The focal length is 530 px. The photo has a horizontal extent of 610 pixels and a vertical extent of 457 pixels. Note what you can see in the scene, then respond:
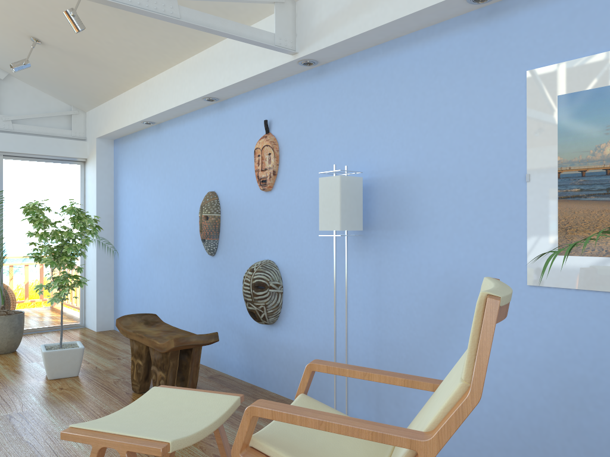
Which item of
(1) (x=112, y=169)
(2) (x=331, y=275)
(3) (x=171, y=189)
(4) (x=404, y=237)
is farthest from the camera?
(1) (x=112, y=169)

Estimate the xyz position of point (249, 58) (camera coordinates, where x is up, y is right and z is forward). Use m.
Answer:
(1.17, -0.38, 3.62)

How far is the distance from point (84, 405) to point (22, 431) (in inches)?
18.8

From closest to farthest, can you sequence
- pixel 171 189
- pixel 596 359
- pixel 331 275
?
pixel 596 359 < pixel 331 275 < pixel 171 189

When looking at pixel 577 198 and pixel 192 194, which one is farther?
pixel 192 194

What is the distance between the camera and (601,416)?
6.83 ft

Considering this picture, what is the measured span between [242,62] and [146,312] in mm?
2910

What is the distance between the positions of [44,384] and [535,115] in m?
3.76

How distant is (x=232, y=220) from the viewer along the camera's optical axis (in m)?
4.16

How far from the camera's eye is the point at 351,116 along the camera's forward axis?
3.15 meters

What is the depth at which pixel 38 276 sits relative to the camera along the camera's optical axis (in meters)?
5.99

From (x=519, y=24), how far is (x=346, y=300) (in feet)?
5.38

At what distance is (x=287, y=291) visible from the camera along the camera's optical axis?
11.9ft

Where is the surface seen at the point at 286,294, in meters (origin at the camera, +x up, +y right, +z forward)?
(-0.45, -0.13, 3.63)

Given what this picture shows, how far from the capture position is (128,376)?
4.15 meters

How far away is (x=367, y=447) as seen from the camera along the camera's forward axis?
77.3 inches

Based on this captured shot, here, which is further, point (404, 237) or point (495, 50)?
point (404, 237)

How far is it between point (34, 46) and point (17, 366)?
2.82 meters

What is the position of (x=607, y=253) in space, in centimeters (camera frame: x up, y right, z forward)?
(-10, 118, 206)

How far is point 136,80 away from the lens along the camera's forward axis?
16.4 feet

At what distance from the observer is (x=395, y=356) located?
289 cm

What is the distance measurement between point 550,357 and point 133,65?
13.4ft

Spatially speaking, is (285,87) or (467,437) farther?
(285,87)
